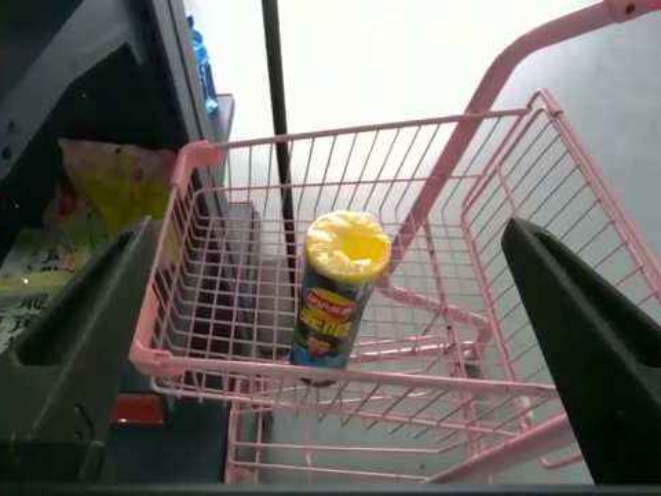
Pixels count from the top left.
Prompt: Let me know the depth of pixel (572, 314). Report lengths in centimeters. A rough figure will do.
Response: 9 centimeters

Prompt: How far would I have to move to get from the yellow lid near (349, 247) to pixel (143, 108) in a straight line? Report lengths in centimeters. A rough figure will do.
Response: 35 centimeters

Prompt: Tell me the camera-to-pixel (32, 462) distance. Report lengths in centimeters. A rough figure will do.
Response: 6 centimeters

